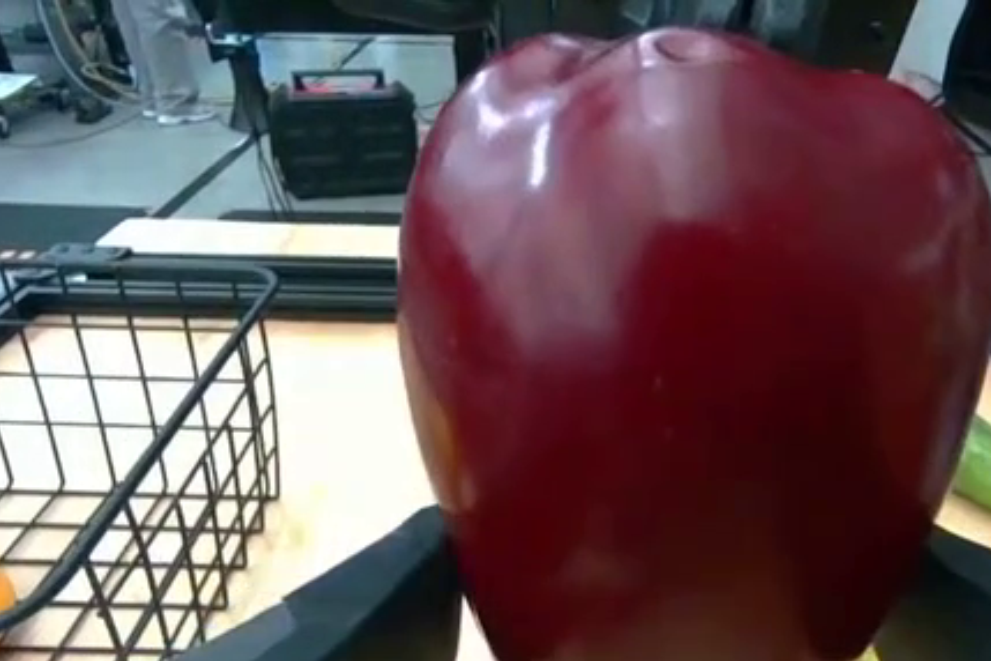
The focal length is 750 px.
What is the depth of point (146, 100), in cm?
387.0
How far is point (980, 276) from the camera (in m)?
0.073
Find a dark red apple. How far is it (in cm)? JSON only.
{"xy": [703, 241], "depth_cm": 6.4}
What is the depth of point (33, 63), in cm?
402.3
